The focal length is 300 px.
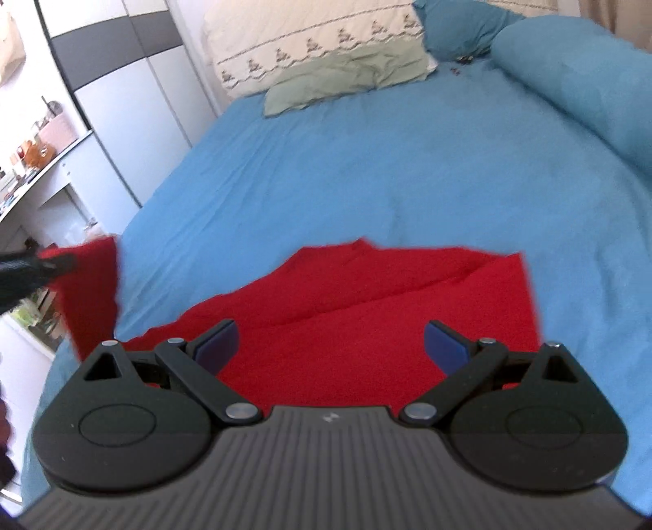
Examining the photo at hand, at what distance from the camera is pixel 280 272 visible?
0.41m

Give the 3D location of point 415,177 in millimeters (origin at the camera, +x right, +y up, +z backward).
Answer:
(136, 147, -480)

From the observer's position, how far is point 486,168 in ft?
1.46

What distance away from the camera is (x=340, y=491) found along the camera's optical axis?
0.04 m

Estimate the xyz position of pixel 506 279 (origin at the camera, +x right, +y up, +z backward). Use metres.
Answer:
(0.191, -0.015, -0.298)

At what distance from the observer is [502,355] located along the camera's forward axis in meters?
0.08

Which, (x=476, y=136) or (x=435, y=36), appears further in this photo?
(x=435, y=36)

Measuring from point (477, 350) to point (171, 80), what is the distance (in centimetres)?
170.0

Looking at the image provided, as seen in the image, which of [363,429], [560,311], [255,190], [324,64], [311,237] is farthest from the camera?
[324,64]

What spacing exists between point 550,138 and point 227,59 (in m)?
1.37

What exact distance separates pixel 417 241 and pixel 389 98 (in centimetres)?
61.3

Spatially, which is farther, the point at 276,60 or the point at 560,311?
the point at 276,60

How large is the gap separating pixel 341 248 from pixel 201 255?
10.14 inches

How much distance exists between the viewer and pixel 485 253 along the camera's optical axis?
0.33 meters

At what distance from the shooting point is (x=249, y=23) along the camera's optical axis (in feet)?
3.26

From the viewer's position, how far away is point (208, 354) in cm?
9.9

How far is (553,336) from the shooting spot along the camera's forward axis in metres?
0.24

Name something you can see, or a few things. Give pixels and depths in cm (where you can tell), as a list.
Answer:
- rolled blue cover (578, 89)
- white wardrobe (122, 106)
- blue-sheeted bed (366, 171): 53.4 cm
- pale green pillow (346, 77): 87.5 cm
- cream patterned pillow (309, 36): 104.9 cm
- red knit garment (366, 309): 32.4 cm
